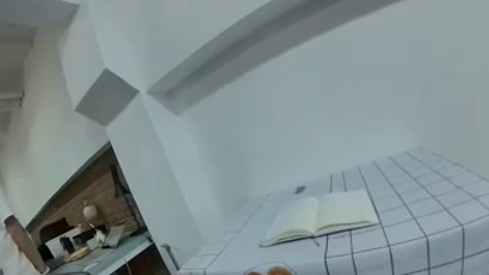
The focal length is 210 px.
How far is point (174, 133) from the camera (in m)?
1.076
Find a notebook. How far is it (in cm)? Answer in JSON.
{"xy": [308, 216], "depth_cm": 54.1}
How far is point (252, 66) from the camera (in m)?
0.900
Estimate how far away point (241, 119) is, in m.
0.992
